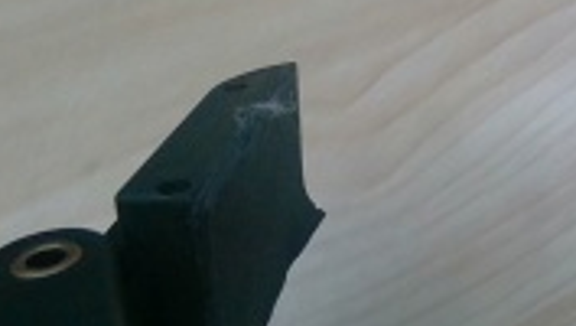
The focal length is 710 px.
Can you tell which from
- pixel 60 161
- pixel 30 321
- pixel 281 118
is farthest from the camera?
pixel 60 161

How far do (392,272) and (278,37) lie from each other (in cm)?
8.0

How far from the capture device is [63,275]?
0.237ft

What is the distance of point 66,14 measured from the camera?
0.231 m

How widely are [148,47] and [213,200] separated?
153 mm

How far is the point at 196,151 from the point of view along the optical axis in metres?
0.084

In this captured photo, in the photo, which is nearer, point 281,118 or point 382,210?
point 281,118

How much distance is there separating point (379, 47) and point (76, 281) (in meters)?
0.149

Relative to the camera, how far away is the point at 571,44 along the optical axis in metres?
0.195

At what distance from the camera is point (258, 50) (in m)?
0.213

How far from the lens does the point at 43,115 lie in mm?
215

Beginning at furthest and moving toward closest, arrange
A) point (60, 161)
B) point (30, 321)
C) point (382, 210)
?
point (60, 161) → point (382, 210) → point (30, 321)

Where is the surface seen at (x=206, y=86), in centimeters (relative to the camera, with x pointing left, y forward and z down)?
(2.2, 21.0, -2.2)

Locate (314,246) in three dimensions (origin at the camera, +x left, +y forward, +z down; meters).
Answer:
(-0.007, 0.182, 0.020)

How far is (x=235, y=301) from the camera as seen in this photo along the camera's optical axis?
3.23 inches

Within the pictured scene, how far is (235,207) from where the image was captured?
3.19 inches

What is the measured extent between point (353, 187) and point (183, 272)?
0.375 ft

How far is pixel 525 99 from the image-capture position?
0.190 metres

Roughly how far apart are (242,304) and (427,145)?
4.51 inches

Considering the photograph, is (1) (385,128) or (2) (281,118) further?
(1) (385,128)

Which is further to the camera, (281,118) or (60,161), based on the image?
(60,161)

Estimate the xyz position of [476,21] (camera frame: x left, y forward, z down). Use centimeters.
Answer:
(-5.7, 20.5, -4.3)
